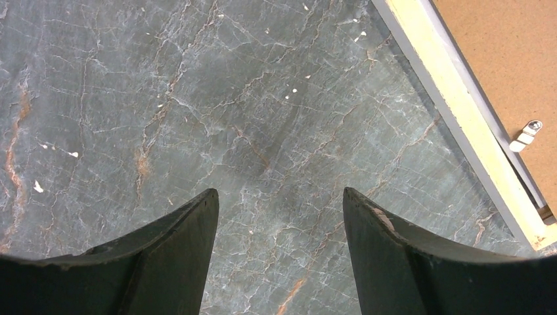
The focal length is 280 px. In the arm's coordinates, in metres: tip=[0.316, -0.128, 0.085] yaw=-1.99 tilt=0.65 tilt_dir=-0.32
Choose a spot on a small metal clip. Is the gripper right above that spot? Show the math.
Small metal clip: pixel (525, 139)
Going straight down, the gripper lands at: (287, 159)
Gap right in the picture ≈ 0.164 m
Gap up in the picture ≈ 0.020 m
Picture right, in the arm's axes = (cos(yaw), sin(yaw)) = (cos(-1.99), sin(-1.99)) = (-0.407, -0.913)
Picture up, in the arm's axes = (-sin(yaw), cos(yaw)) = (0.913, -0.407)
Move = gap right × picture right + gap up × picture up = 0.164 × (-0.407, -0.913) + 0.020 × (0.913, -0.407) = (-0.048, -0.158) m
Target = tip + move = (0.316, -0.128) + (-0.048, -0.158) = (0.268, -0.286) m
Distance to move = √((-0.048)² + (-0.158)²) = 0.165 m
Lined up (within 0.02 m)? 0.165 ≥ 0.02, so no
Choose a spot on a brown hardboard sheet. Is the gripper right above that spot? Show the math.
Brown hardboard sheet: pixel (504, 29)
Going straight down, the gripper lands at: (287, 159)
Gap right in the picture ≈ 0.137 m
Gap up in the picture ≈ 0.090 m
Picture right, in the arm's axes = (cos(yaw), sin(yaw)) = (cos(-1.99), sin(-1.99)) = (-0.407, -0.913)
Picture up, in the arm's axes = (-sin(yaw), cos(yaw)) = (0.913, -0.407)
Move = gap right × picture right + gap up × picture up = 0.137 × (-0.407, -0.913) + 0.090 × (0.913, -0.407) = (0.026, -0.162) m
Target = tip + move = (0.316, -0.128) + (0.026, -0.162) = (0.342, -0.290) m
Distance to move = √(0.026² + (-0.162)²) = 0.164 m
Lined up (within 0.02 m)? 0.164 ≥ 0.02, so no
